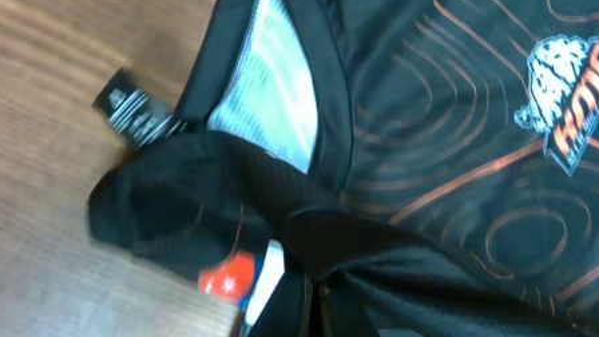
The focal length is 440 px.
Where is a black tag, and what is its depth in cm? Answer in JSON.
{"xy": [142, 119], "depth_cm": 19.1}
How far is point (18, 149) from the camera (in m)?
0.185
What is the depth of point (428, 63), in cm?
21.9
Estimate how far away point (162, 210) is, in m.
0.190
